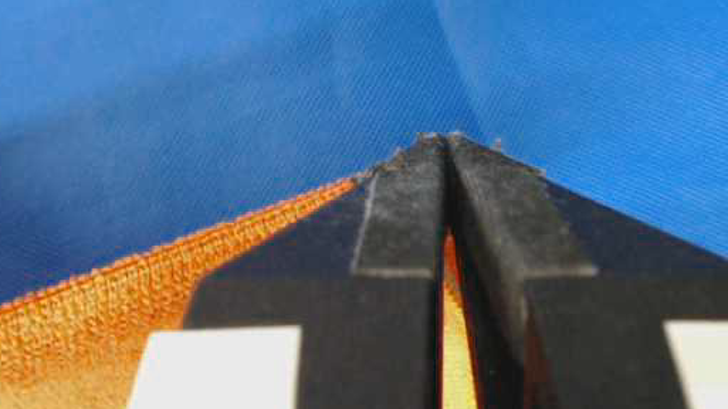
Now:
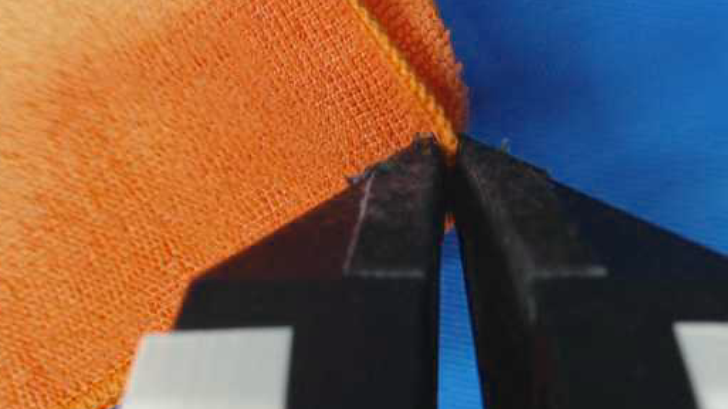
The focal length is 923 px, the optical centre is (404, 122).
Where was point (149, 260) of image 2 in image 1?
out of view
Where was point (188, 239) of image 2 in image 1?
out of view
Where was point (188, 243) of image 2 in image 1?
out of view
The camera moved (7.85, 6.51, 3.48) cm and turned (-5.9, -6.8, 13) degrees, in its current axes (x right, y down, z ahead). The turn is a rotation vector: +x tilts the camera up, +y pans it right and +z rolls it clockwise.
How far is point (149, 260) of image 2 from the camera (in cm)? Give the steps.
Same point in image 1: out of view, so can't triangulate
Estimated depth ≈ 18.3 cm
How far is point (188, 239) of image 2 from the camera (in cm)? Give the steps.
Same point in image 1: out of view, so can't triangulate
Estimated depth ≈ 18.2 cm
